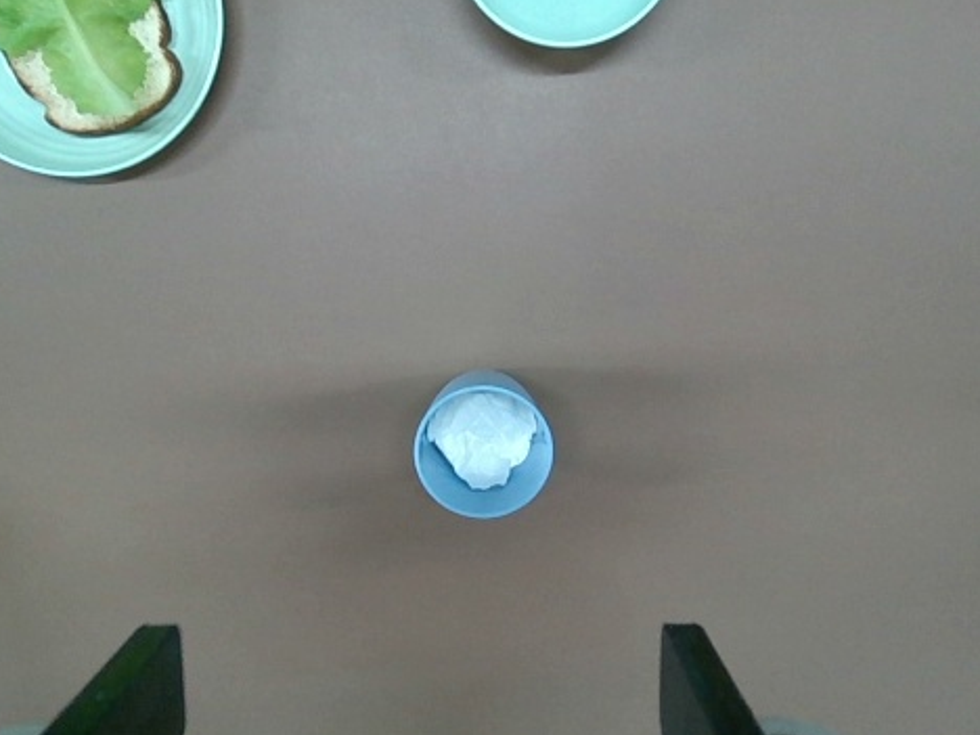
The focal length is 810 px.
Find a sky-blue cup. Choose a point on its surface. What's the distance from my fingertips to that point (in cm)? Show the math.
Where the fingertips would meet: pixel (424, 642), depth ≈ 16.4 cm
Sky-blue cup: pixel (495, 503), depth ≈ 50.2 cm
Forward = object depth − fingertip depth = 50.2 − 16.4 = 33.8 cm
Right of the fingertips ≈ 2.2 cm
Down from the fingertips ≈ 4.1 cm
Straight-line distance = √(forward² + right² + down²) = √(33.8² + 2.2² + 4.1²) = 34.1 cm
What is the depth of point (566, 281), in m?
0.55
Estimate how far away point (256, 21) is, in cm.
52.7
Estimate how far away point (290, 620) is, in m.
0.59
